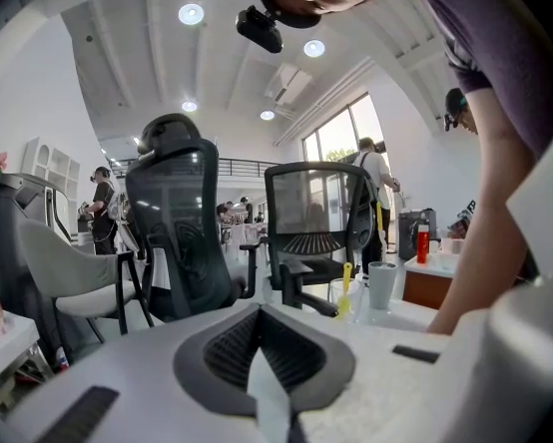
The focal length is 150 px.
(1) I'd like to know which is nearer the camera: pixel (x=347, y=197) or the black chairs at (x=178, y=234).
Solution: the black chairs at (x=178, y=234)
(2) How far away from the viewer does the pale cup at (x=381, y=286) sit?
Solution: 13.0 inches
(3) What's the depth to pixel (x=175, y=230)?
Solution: 19.9 inches
